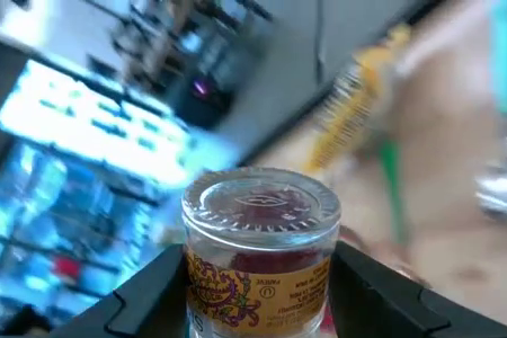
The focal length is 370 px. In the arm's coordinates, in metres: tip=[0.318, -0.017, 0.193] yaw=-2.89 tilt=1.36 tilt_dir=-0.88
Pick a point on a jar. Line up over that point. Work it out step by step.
Jar: pixel (258, 276)
Spot straight below the gripper: right of the image
Offset right in the image ≈ 0.016 m, ignoring height (the point only appears left of the landing spot because of the viewpoint)
Offset up in the image ≈ -0.017 m
Image right, in the arm's axes = (cos(yaw), sin(yaw)) = (cos(-2.89), sin(-2.89)) = (-0.969, -0.249)
Image up, in the arm's axes = (-sin(yaw), cos(yaw)) = (0.249, -0.969)
Move = offset right × image right + offset up × image up = 0.016 × (-0.969, -0.249) + (-0.017) × (0.249, -0.969) = (-0.020, 0.012) m
Goal = tip + move = (0.318, -0.017) + (-0.020, 0.012) = (0.298, -0.005) m
Length of the move = √((-0.020)² + 0.012²) = 0.023 m
Lined up before moving (within 0.02 m)? 0.023 ≥ 0.02, so no
